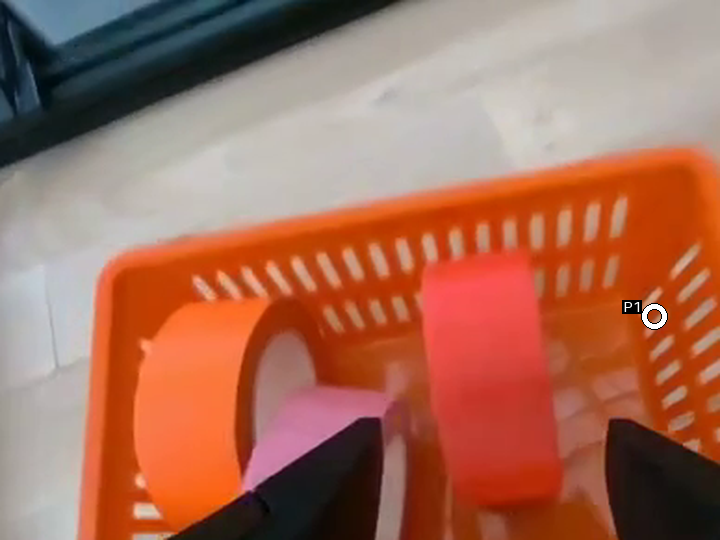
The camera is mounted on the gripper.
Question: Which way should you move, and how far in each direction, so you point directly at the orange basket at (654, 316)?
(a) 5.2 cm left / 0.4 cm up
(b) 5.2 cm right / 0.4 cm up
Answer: b

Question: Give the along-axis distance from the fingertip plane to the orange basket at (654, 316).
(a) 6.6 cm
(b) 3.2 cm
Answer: a

